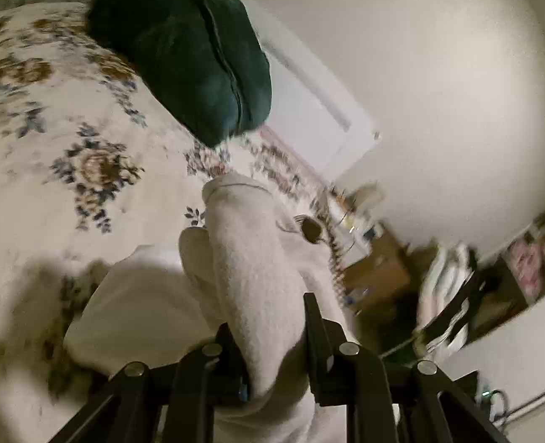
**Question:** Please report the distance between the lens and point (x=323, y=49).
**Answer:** 1.14 m.

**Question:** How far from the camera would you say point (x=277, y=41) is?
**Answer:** 1.08 m.

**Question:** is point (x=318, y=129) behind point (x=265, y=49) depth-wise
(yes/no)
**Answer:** Yes.

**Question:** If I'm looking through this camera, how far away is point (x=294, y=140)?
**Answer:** 1.40 m.

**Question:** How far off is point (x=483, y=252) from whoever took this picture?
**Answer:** 2.06 m.

